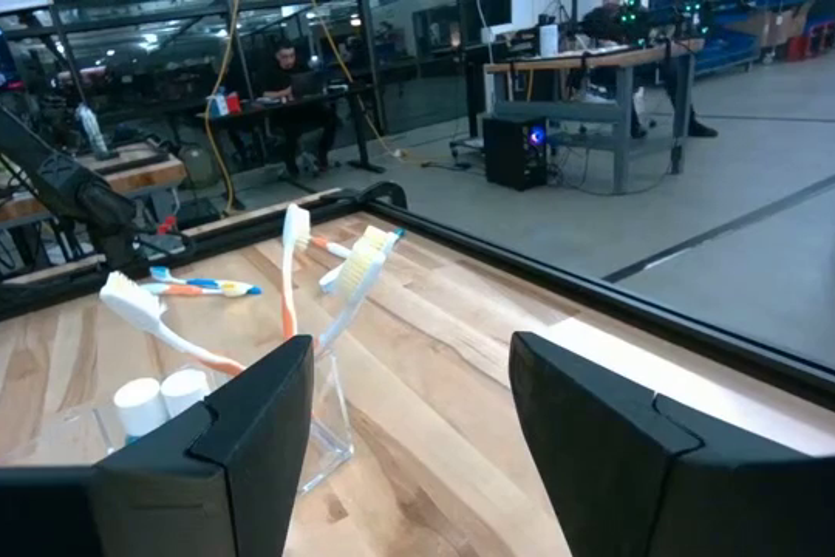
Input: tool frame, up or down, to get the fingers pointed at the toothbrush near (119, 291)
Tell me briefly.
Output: It's down in the gripper's frame.
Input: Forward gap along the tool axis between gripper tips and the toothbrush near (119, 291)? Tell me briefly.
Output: 112 mm forward.
